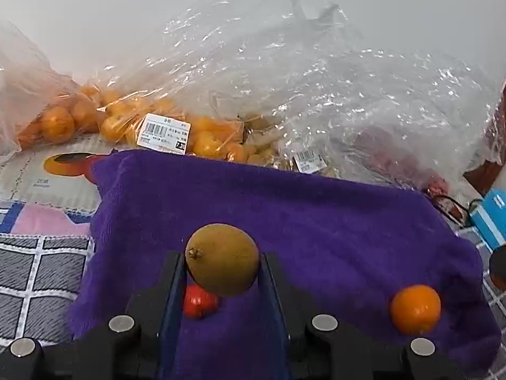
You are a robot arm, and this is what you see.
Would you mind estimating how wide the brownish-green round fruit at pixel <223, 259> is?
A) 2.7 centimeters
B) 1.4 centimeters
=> A)
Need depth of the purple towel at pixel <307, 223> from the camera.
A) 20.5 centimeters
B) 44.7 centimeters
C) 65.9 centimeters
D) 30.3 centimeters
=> D)
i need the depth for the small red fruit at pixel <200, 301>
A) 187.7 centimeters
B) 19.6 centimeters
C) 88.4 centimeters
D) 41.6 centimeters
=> B)
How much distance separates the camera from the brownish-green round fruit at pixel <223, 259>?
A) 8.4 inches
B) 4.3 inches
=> B)
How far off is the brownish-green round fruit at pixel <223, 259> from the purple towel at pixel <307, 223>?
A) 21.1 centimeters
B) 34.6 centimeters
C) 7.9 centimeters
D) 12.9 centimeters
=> A)
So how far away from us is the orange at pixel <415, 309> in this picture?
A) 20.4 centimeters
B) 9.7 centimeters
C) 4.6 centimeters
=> A)
